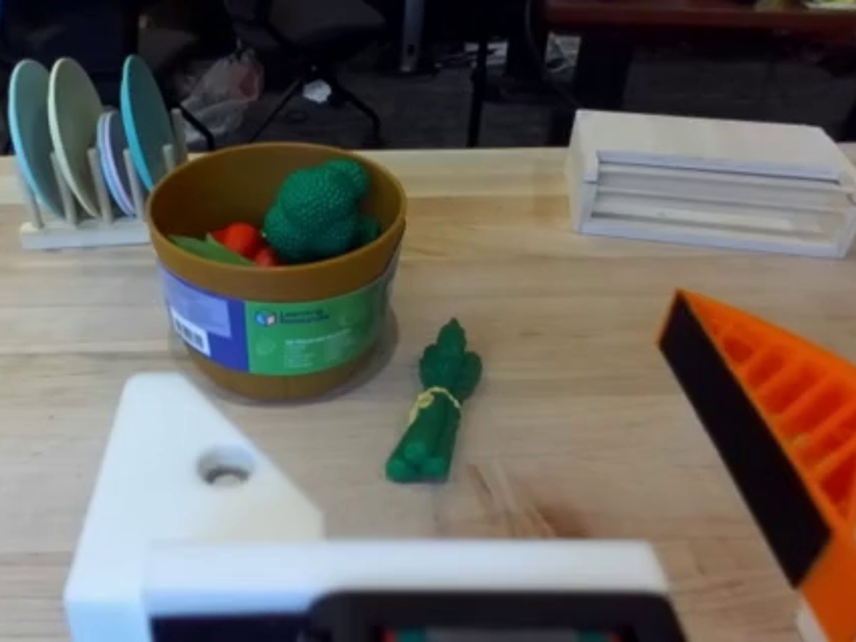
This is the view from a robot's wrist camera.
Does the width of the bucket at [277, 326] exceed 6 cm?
yes
